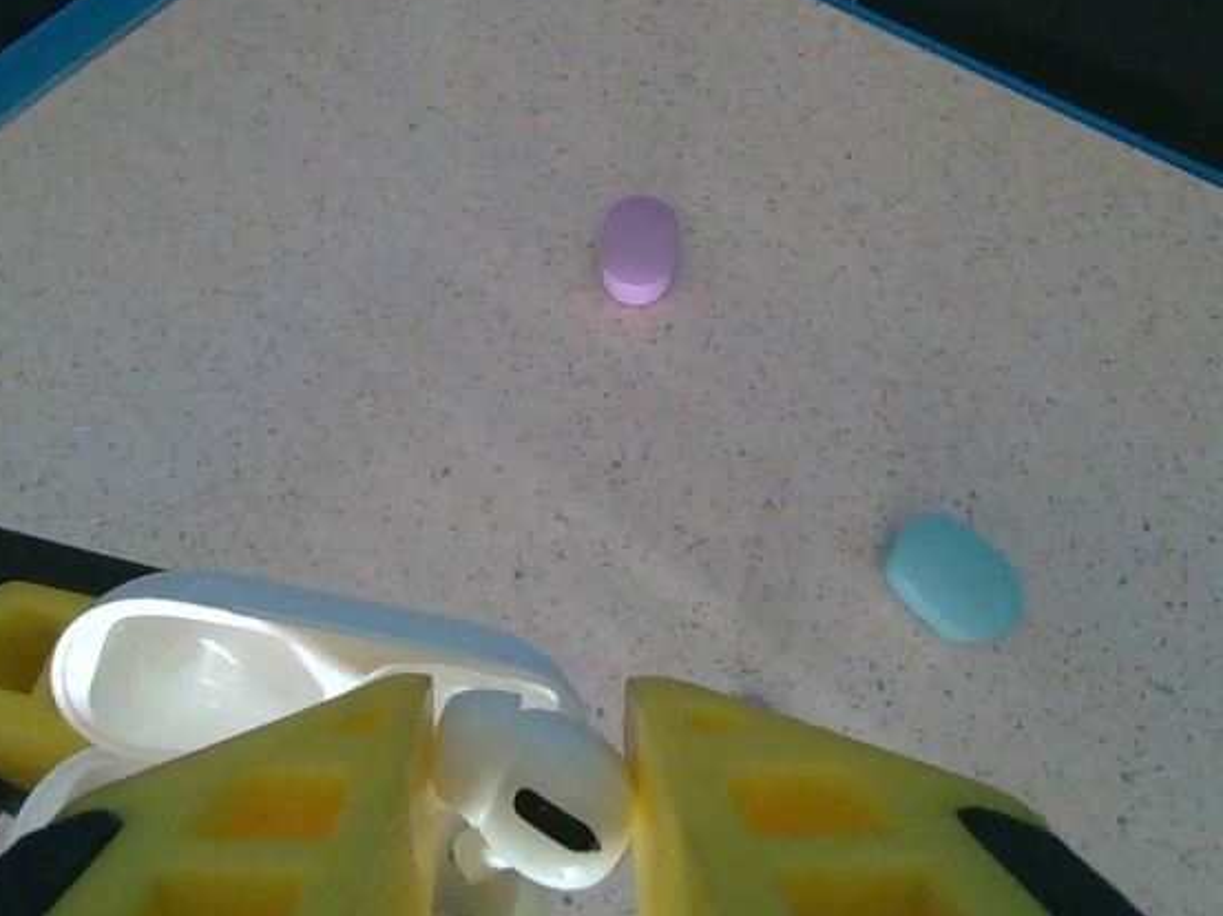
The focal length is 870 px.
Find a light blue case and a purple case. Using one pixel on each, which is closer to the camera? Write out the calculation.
Light blue case: at (954, 578), depth ~ 37.4 cm
Purple case: at (640, 248), depth ~ 45.9 cm
Depths: 37.4 < 45.9
Closer to the camera: light blue case
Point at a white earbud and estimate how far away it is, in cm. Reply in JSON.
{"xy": [529, 784], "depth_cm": 8.1}
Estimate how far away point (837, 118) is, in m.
0.525
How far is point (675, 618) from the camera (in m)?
0.397
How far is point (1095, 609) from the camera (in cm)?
38.7
